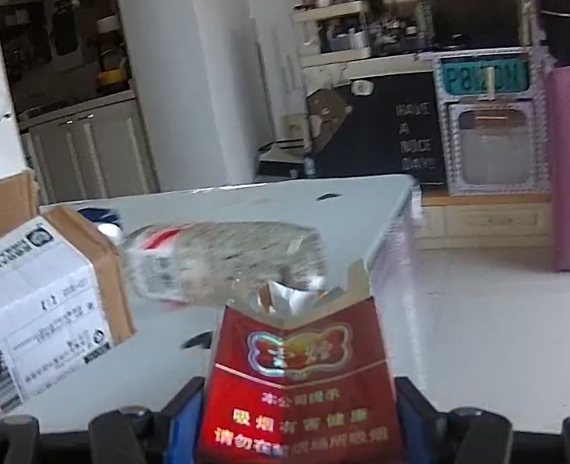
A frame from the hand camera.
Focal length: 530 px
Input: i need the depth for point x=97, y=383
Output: 13.5 inches
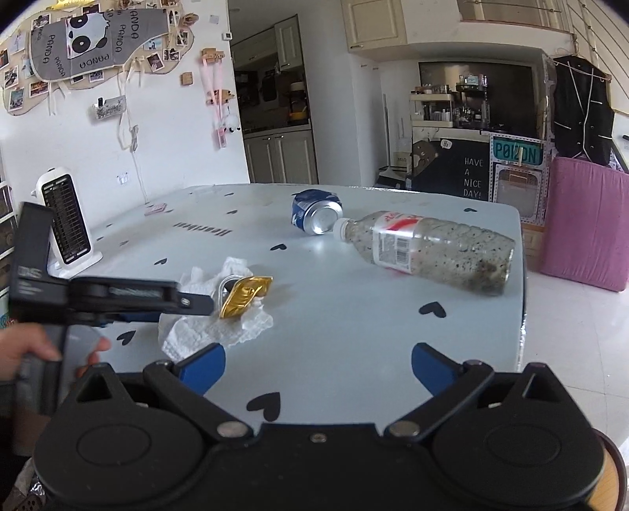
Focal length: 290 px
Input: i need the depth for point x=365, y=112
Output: 82.3 inches
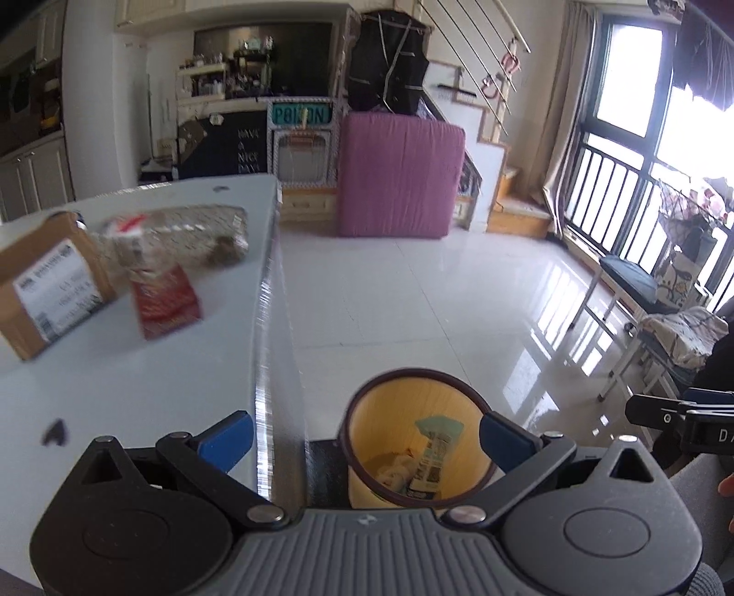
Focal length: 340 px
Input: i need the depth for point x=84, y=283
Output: 9.2 inches
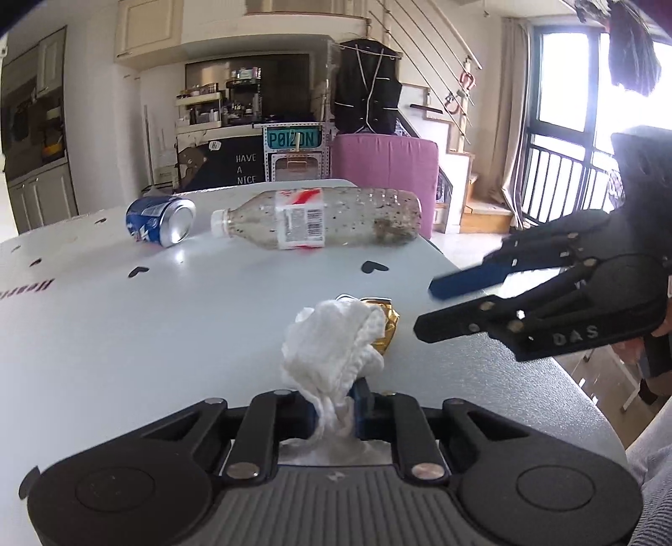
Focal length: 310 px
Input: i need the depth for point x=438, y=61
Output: 64.7 inches
